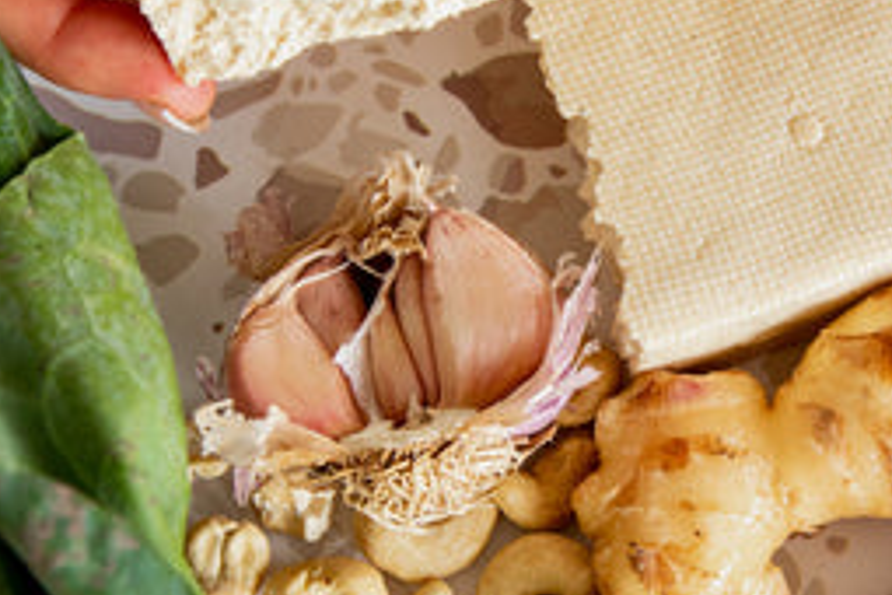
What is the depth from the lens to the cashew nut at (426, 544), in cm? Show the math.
Edges: (356, 536), (497, 523)
Actual span across the line of sight ≈ 2.4 cm
Apparent span = √((497 - 356)² + (536 - 523)²) = 142 px
Focal length ≈ 2600 px
Depth = focal length × actual span / apparent span = 2600 × 2.4 / 142 = 43.9 cm
